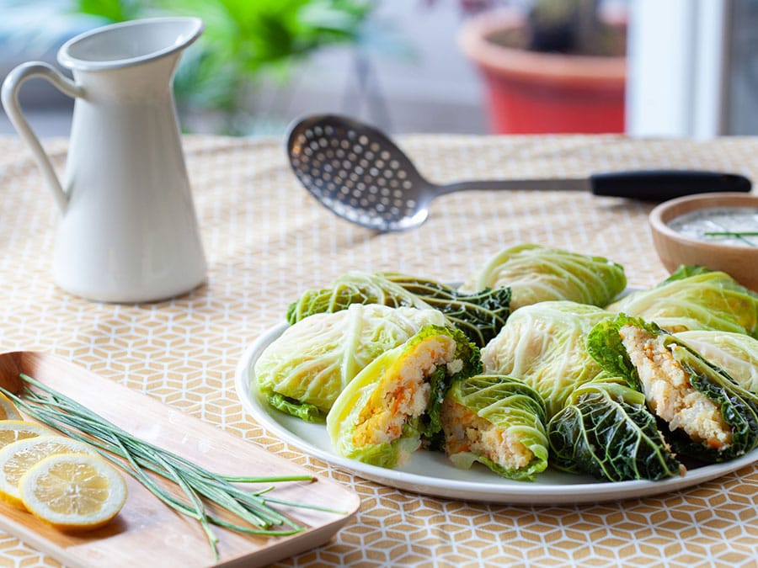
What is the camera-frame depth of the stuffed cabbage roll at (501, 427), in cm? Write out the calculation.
Edge pixels: (441, 427), (546, 428)
True size across the line of sight ≈ 5.9 cm
Size in the image = √((546 - 441)² + (428 - 427)²) = 105 px
Focal length ≈ 1840 px
Distance = focal length × true size / size in the image = 1840 × 5.9 / 105 = 103.4 cm
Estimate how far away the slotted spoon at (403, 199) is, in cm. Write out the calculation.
Edge pixels: (294, 123), (750, 191)
True size across the line of sight ≈ 36.4 cm
Size in the image = √((750 - 294)² + (191 - 123)²) = 461 px
Distance = focal length × true size / size in the image = 1840 × 36.4 / 461 = 145.3 cm
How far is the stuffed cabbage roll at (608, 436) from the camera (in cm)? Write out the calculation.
Edge pixels: (550, 460), (680, 461)
True size across the line of sight ≈ 7.1 cm
Size in the image = √((680 - 550)² + (461 - 460)²) = 130 px
Distance = focal length × true size / size in the image = 1840 × 7.1 / 130 = 100.5 cm
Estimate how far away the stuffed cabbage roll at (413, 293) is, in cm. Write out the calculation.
Edge pixels: (303, 293), (507, 318)
True size across the line of sight ≈ 12.9 cm
Size in the image = √((507 - 303)² + (318 - 293)²) = 206 px
Distance = focal length × true size / size in the image = 1840 × 12.9 / 206 = 115.2 cm
